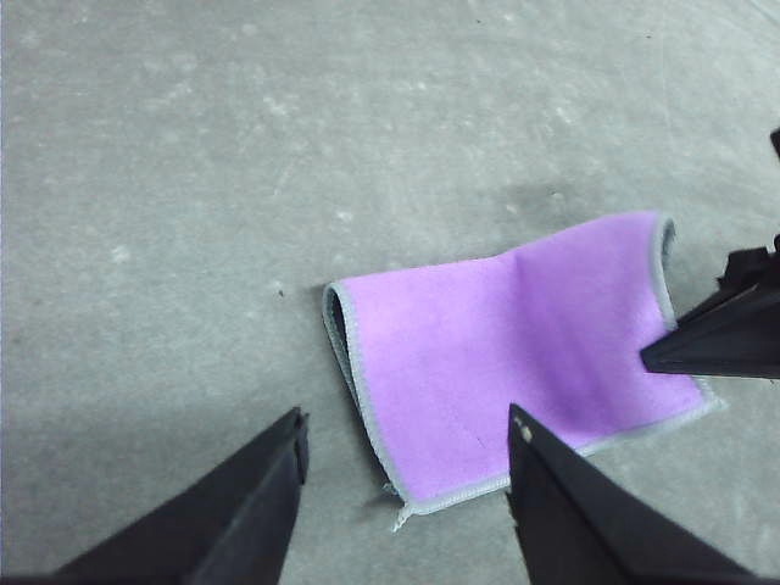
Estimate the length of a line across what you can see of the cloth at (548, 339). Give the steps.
Actual span: about 16.5 cm
Endpoints: (358, 405), (668, 299)
Span in the image = sqrt((668 - 358)^2 + (405 - 299)^2) = 328 px
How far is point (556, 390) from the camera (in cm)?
32.1
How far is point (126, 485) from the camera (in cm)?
23.4
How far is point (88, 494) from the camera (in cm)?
22.8
